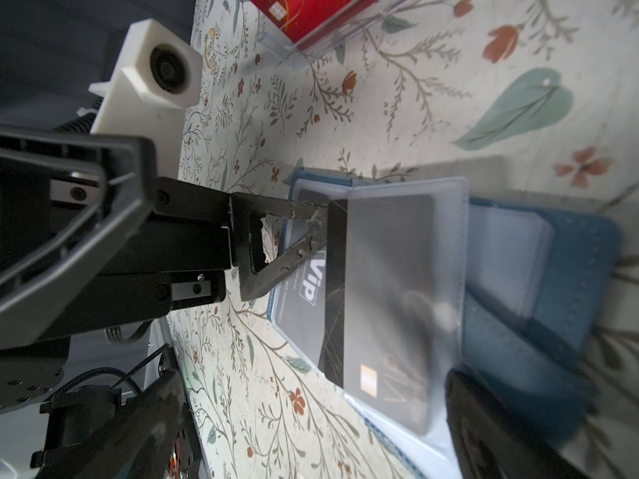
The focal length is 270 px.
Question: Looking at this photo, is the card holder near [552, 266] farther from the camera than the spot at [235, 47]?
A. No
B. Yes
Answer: A.

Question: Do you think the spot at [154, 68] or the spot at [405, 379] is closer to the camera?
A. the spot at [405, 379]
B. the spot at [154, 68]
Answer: A.

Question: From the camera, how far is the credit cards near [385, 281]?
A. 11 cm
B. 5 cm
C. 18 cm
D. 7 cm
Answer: A.

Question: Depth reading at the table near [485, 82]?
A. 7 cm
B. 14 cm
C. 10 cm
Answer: C.

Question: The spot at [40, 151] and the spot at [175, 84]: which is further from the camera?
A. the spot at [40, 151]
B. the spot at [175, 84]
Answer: B.

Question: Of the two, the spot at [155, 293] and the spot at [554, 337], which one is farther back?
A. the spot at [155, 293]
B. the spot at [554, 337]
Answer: A.

